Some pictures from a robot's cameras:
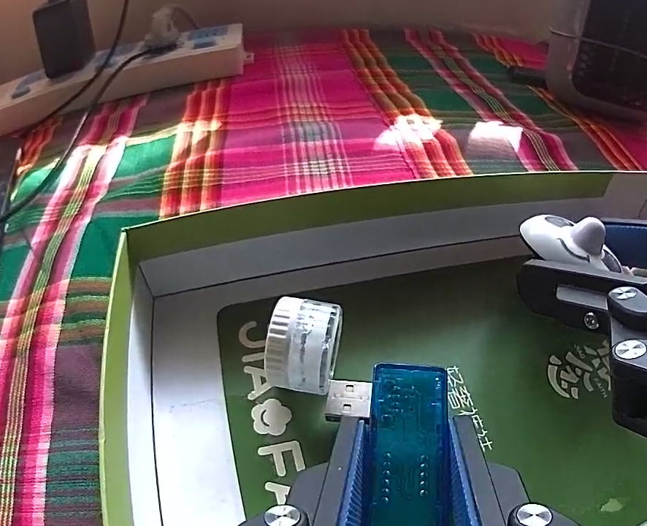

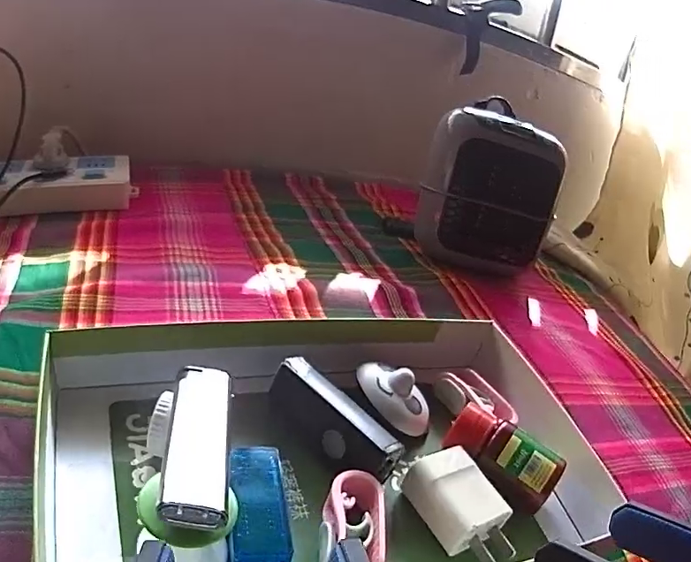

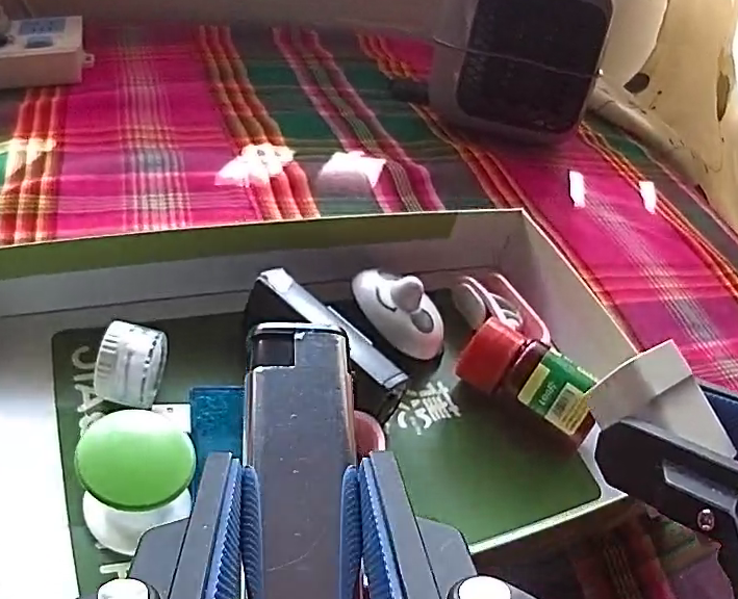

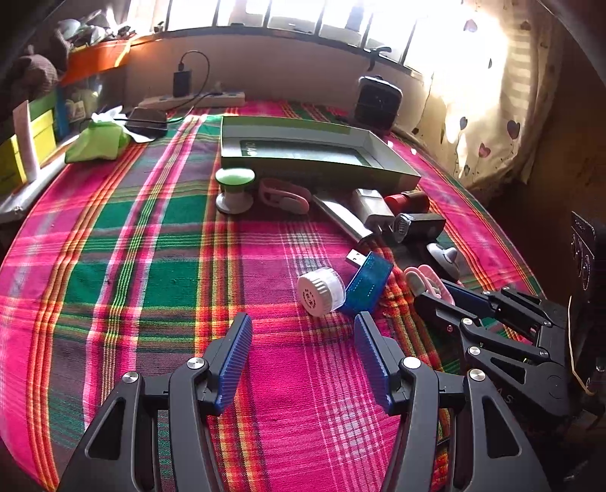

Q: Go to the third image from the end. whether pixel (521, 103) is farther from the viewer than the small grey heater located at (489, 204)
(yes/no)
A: Yes.
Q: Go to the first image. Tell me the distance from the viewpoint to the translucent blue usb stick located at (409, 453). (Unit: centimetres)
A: 10.7
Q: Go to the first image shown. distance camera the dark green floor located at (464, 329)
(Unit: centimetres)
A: 15.3
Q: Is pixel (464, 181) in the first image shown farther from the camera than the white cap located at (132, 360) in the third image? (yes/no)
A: No.
